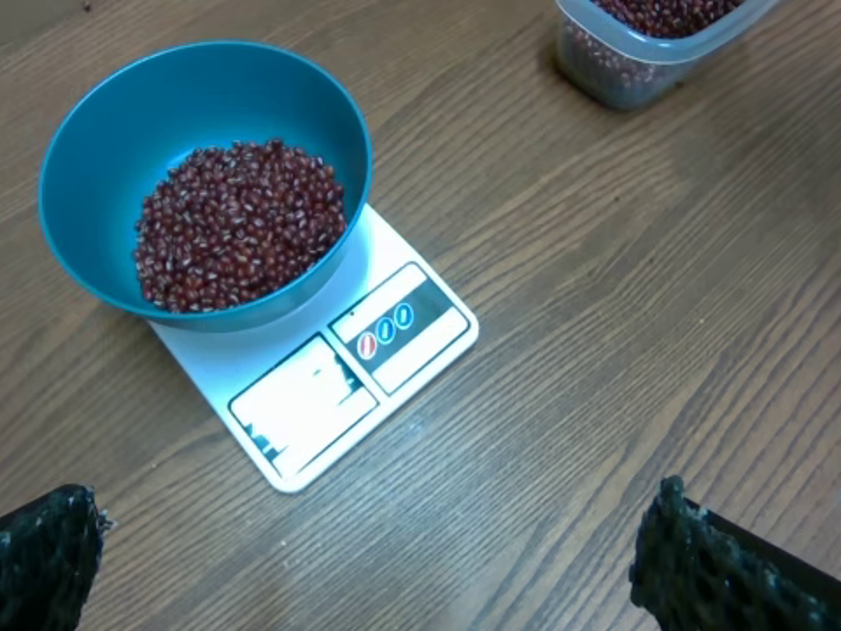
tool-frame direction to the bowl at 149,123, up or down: up
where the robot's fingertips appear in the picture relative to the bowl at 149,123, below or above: below
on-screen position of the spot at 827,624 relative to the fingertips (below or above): below
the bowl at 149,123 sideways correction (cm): 13.4 left
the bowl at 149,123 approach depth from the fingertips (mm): 280
